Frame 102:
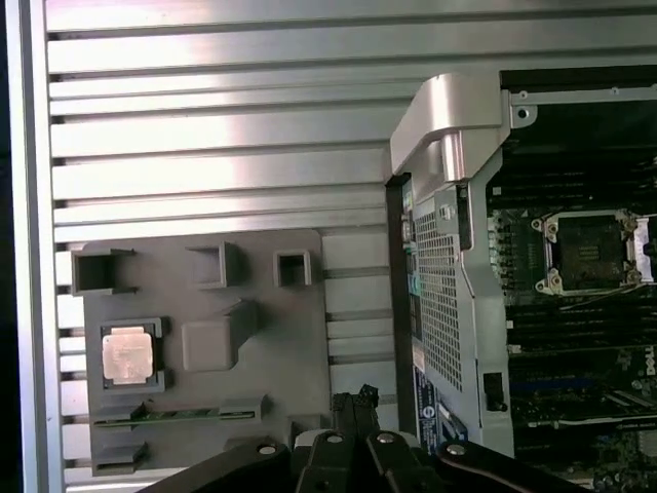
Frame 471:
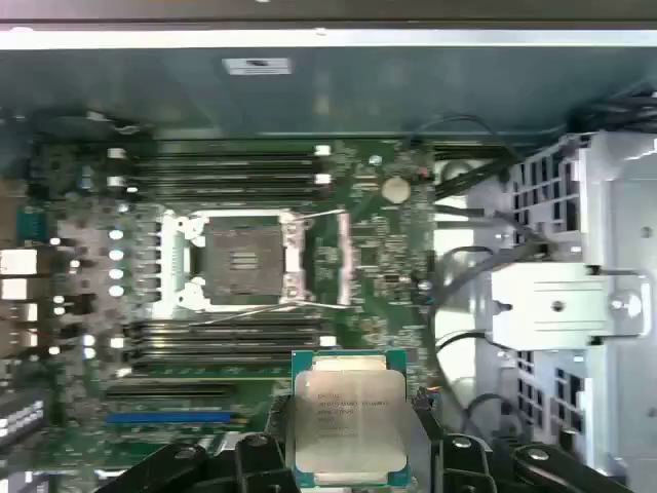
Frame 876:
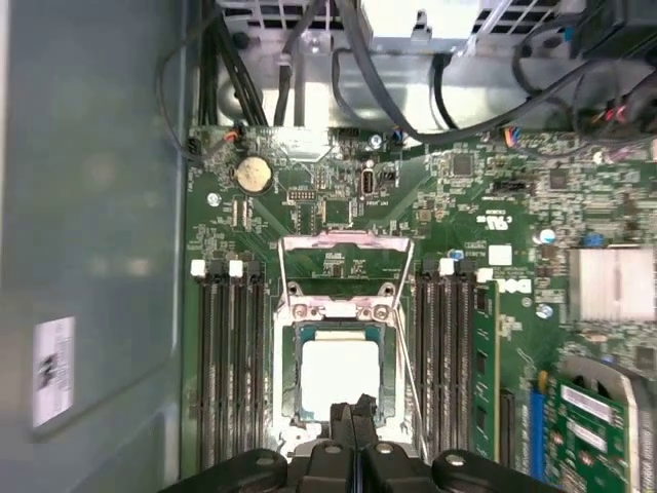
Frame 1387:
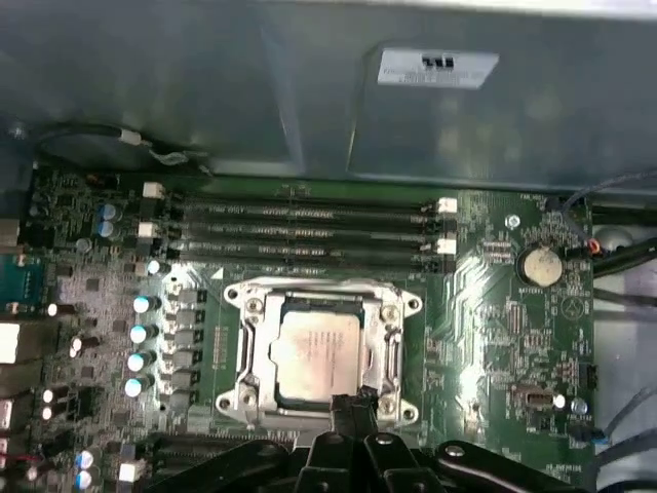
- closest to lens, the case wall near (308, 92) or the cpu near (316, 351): the case wall
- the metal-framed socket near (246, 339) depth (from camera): 21 cm
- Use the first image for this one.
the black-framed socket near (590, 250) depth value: 36 cm
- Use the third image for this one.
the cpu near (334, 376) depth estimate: 23 cm
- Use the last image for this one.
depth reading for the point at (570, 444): 21 cm
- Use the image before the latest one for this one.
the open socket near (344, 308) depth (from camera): 23 cm
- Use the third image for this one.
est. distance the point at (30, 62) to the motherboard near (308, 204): 15 cm
